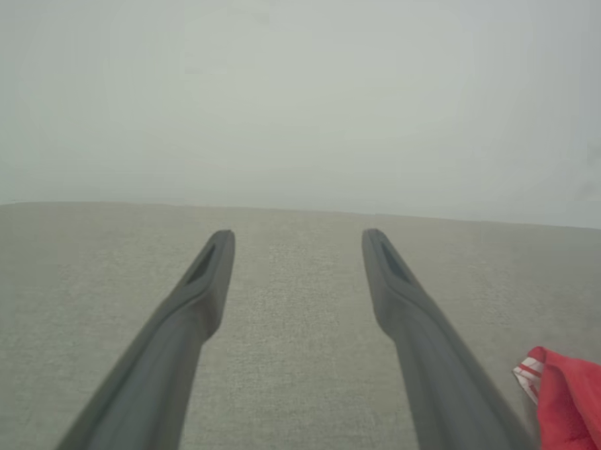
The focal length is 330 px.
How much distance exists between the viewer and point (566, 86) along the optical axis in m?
0.588

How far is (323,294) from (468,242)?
0.794ft

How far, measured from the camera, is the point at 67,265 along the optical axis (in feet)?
1.065

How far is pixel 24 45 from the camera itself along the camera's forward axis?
0.500m

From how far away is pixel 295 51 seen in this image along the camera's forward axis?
531 millimetres

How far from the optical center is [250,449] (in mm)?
197

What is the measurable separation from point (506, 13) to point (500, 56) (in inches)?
2.70

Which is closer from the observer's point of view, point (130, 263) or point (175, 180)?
point (130, 263)

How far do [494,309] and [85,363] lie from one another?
0.358 metres

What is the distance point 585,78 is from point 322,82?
0.515 metres

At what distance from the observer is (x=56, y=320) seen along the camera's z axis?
0.866 ft

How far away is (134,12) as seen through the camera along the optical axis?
19.28 inches

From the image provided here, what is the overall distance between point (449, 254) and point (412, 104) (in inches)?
12.58

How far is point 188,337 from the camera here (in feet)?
0.230

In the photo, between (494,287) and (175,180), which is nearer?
(494,287)

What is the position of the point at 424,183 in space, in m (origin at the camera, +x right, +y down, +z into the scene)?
(0.257, -0.088, 0.666)

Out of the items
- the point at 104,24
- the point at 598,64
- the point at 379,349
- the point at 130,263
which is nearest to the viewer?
the point at 379,349

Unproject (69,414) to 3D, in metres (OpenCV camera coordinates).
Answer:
(-0.144, 0.119, 0.203)

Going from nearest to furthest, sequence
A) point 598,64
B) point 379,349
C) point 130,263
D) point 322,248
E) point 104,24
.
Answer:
1. point 379,349
2. point 130,263
3. point 322,248
4. point 104,24
5. point 598,64

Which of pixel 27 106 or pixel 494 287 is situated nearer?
pixel 494 287

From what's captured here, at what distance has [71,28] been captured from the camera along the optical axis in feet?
1.618

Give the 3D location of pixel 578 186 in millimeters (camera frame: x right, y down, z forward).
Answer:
(627, -87, 697)

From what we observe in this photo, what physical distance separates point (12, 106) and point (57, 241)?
361mm
